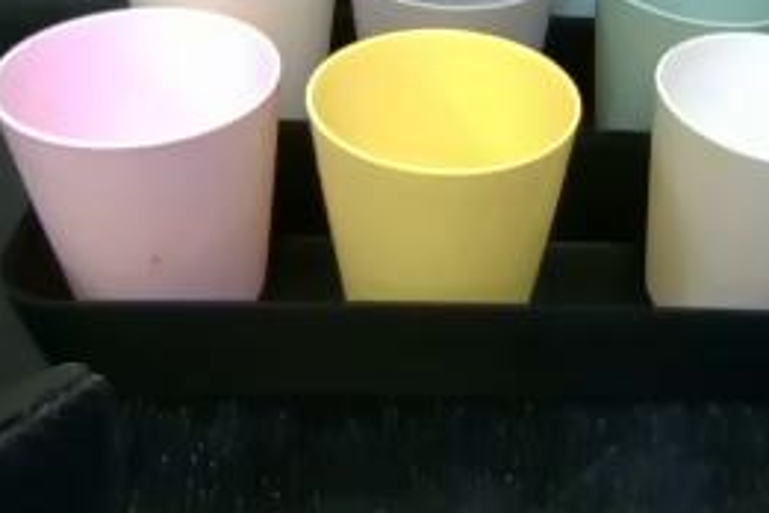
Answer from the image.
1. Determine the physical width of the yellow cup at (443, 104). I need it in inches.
2.5 inches
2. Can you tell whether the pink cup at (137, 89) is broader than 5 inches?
no
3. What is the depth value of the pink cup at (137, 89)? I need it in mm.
279 millimeters
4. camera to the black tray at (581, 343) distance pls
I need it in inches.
10.5 inches
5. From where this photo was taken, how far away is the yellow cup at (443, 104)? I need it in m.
0.295 meters
